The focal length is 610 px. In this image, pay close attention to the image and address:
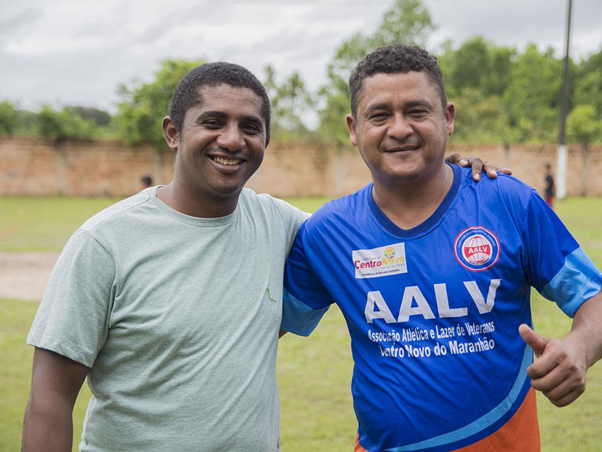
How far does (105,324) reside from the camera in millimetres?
2156

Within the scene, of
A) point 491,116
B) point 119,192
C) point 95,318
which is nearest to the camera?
point 95,318

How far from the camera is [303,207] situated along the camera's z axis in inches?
865

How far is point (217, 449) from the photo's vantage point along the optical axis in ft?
7.18

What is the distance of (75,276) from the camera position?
2.07 m

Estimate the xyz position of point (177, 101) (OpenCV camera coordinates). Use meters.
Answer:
(-0.51, -0.51, 2.52)

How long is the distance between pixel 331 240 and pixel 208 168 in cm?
58

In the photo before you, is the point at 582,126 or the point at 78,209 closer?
the point at 78,209

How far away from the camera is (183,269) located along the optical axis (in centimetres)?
223

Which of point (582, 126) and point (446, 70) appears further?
point (446, 70)

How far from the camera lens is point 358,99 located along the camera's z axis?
2.50 m

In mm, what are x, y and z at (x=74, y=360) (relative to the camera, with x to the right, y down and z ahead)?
(-773, 461, 2099)

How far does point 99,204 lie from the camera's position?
24.4m

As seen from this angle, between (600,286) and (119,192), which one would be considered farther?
(119,192)

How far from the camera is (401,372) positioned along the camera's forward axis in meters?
2.22

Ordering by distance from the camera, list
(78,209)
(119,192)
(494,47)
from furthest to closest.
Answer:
1. (494,47)
2. (119,192)
3. (78,209)

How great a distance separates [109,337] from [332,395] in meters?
3.37

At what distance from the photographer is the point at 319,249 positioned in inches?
100

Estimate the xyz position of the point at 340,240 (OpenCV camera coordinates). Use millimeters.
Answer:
(163, 58, 2481)

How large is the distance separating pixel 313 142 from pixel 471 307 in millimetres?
28426

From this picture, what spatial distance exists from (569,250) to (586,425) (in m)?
3.04

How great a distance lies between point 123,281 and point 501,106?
45483mm

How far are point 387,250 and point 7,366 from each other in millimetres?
5009
